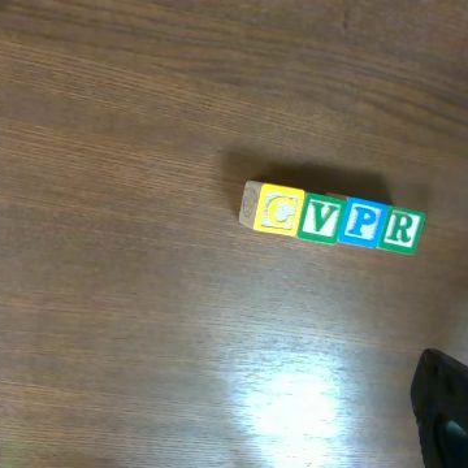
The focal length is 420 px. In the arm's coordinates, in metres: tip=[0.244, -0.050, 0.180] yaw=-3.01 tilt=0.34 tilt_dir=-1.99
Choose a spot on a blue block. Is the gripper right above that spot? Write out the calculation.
Blue block: pixel (367, 213)
Where the gripper would land: (124, 238)
Offset right in the image: about 0.157 m
Offset up in the image: about 0.019 m
Image right, in the arm's axes = (cos(yaw), sin(yaw)) = (cos(-3.01), sin(-3.01)) = (-0.991, -0.131)
Image up, in the arm's axes = (-sin(yaw), cos(yaw)) = (0.131, -0.991)
Move = offset right * image right + offset up * image up = 0.157 * (-0.991, -0.131) + 0.019 * (0.131, -0.991) = (-0.153, -0.039) m
Goal = tip + move = (0.244, -0.050) + (-0.153, -0.039) = (0.091, -0.089) m
Distance to move = sqrt((-0.153)^2 + (-0.039)^2) = 0.158 m
Lined up (within 0.02 m)? 0.158 >= 0.02, so no
